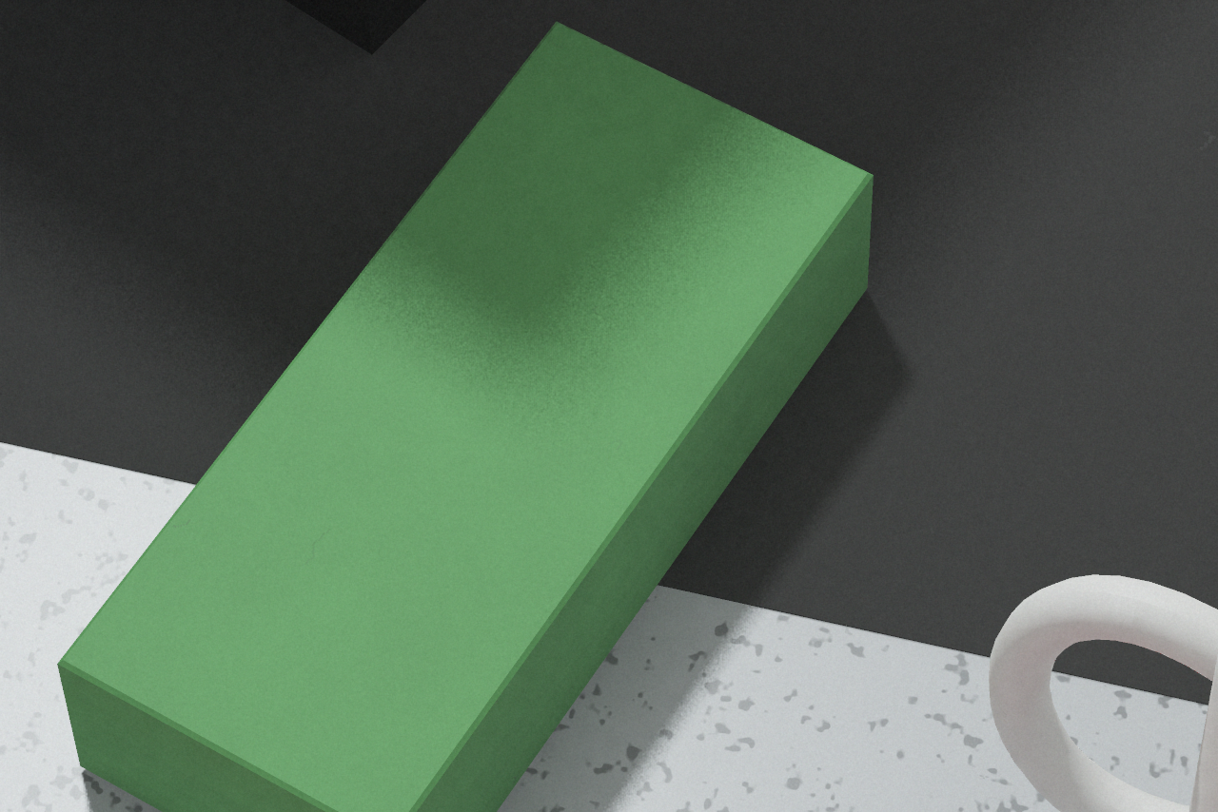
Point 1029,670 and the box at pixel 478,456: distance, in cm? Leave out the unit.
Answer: 11.2
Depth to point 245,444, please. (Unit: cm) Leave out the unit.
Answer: 81.8
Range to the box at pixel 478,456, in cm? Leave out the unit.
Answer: 81.5
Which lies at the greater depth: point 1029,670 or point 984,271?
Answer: point 984,271
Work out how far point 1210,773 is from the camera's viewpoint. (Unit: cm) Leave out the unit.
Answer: 72.6
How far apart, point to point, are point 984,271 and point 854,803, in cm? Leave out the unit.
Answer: 11.3
